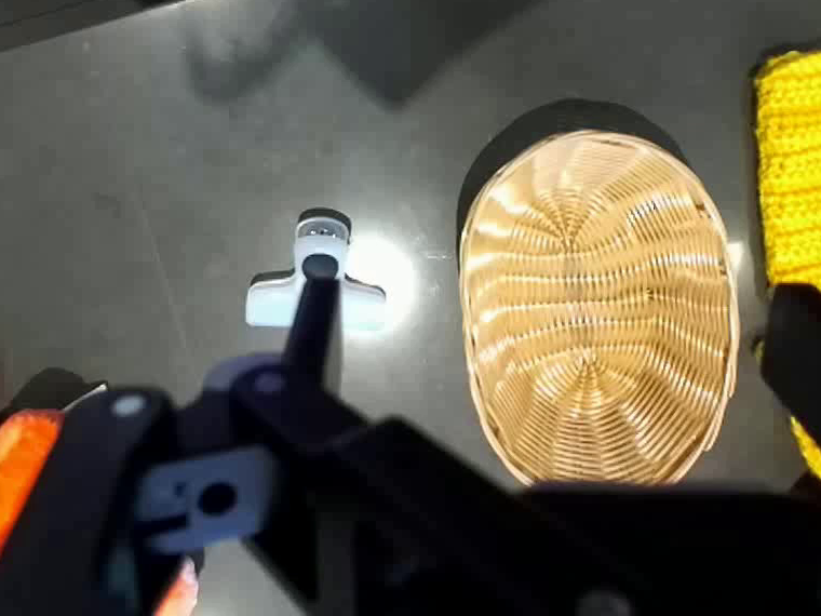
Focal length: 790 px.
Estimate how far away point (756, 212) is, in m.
0.51
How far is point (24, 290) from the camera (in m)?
0.50
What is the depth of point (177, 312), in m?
0.51
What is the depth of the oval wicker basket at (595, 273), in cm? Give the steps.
Real size ~ 15.8 cm
Edges: (464, 312), (736, 302)
Size in the image = sqrt((736 - 464)**2 + (312 - 302)**2) = 272 px
Depth = focal length * real size / size in the image = 790 * 15.8 / 272 = 45.9 cm
